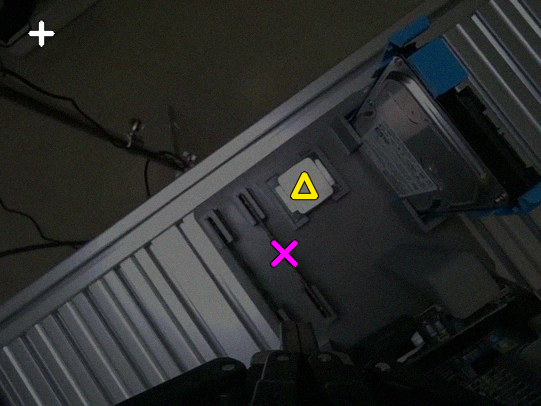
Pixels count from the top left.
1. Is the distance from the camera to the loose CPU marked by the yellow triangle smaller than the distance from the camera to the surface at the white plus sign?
yes
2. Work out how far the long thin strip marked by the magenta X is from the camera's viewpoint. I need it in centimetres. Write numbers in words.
thirty-one centimetres
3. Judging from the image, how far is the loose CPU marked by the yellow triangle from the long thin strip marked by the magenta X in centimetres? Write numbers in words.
seven centimetres
